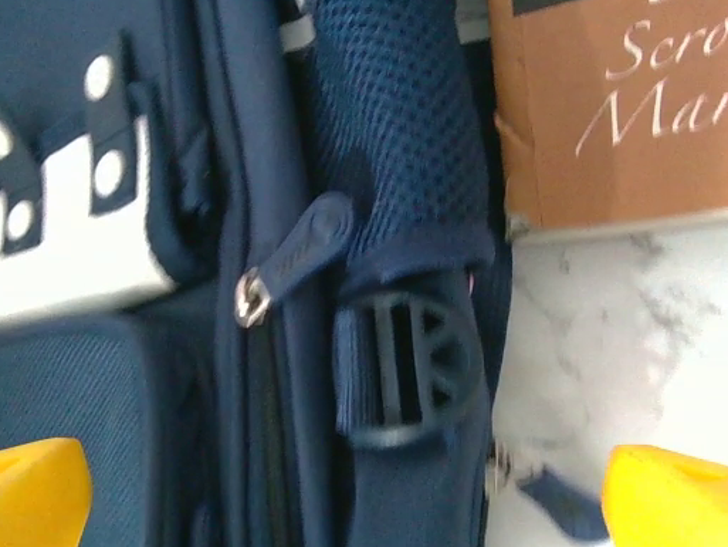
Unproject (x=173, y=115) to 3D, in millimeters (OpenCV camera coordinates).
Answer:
(-56, -46, 159)

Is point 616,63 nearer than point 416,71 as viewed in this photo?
No

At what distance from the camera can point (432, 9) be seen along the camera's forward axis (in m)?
0.122

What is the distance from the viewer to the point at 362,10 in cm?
12.3

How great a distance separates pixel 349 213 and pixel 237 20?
71mm

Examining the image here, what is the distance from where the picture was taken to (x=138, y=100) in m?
0.168

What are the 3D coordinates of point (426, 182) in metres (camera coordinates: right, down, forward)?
(0.013, -0.019, 0.116)

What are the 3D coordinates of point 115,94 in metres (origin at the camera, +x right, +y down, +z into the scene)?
(-0.079, -0.057, 0.172)

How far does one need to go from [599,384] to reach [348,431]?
7.5cm

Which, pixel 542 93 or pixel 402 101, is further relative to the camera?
pixel 542 93

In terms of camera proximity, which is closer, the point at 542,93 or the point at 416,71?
the point at 416,71

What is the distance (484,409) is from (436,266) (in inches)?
1.27

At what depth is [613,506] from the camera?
94 millimetres

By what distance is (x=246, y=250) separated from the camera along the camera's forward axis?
14.4cm

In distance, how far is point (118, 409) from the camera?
14.6 cm

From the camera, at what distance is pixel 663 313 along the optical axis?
0.147 m

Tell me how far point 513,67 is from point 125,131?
0.118m

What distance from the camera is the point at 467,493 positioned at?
0.385 ft

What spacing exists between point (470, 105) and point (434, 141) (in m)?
0.015

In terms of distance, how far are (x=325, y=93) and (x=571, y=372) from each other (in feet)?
0.329

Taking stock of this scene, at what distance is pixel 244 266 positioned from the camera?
0.143 meters
